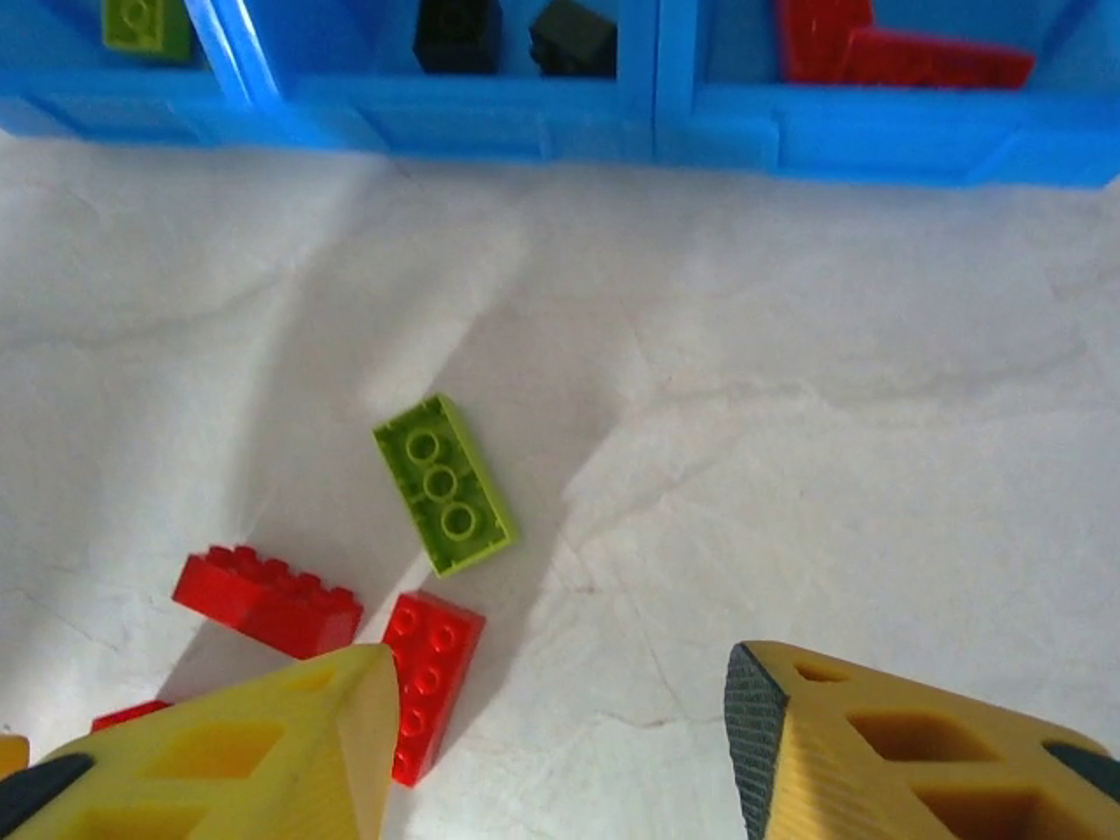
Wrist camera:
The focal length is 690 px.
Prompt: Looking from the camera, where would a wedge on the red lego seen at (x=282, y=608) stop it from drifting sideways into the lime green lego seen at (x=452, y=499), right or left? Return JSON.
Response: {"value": "right"}

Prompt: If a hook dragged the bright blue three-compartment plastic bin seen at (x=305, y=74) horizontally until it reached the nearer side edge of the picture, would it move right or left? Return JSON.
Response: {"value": "left"}

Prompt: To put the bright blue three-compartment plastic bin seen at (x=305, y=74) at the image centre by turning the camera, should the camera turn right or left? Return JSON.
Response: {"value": "left"}

